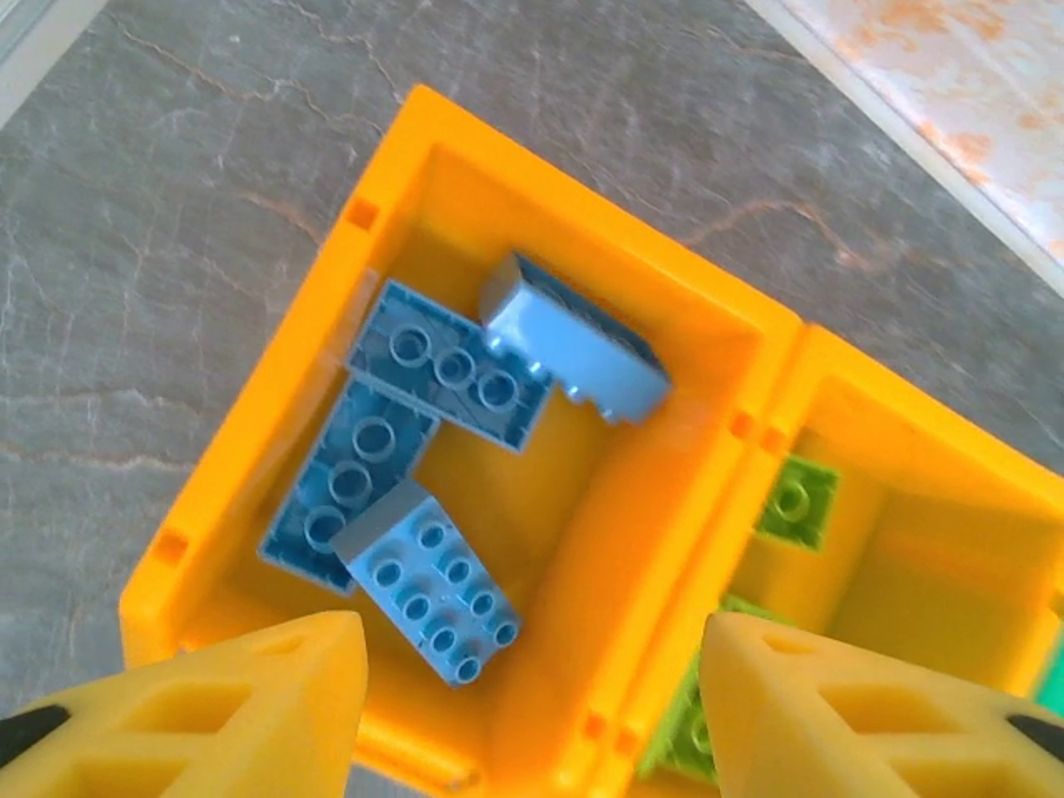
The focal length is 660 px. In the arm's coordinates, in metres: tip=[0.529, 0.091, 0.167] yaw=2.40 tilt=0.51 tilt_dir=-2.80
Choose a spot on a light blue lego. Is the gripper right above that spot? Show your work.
Light blue lego: at (404, 552)
Where the gripper would land: (444, 513)
Error right in the image ≈ -0.013 m
Error up in the image ≈ -0.011 m
Image right, in the arm's axes = (cos(yaw), sin(yaw)) = (cos(2.40), sin(2.40)) = (-0.737, 0.675)
Image up, in the arm's axes = (-sin(yaw), cos(yaw)) = (-0.675, -0.737)
Move = error right × image right + error up × image up = -0.013 × (-0.737, 0.675) + (-0.011) × (-0.675, -0.737) = (0.017, -0.001) m
New position = tip + move = (0.529, 0.091) + (0.017, -0.001) = (0.546, 0.090) m
Length of the move = √(0.017² + (-0.001)²) = 0.017 m
Lined up (within 0.02 m)? 0.017 < 0.02, so yes
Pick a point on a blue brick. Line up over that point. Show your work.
Blue brick: at (423, 353)
Where the gripper would land: (444, 513)
Error right in the image ≈ -0.005 m
Error up in the image ≈ 0.050 m
Image right, in the arm's axes = (cos(yaw), sin(yaw)) = (cos(2.40), sin(2.40)) = (-0.737, 0.675)
Image up, in the arm's axes = (-sin(yaw), cos(yaw)) = (-0.675, -0.737)
Move = error right × image right + error up × image up = -0.005 × (-0.737, 0.675) + 0.050 × (-0.675, -0.737) = (-0.030, -0.040) m
New position = tip + move = (0.529, 0.091) + (-0.030, -0.040) = (0.499, 0.051) m
Length of the move = √((-0.030)² + (-0.040)²) = 0.050 m
Already lined up (within 0.02 m)? 0.050 ≥ 0.02, so no
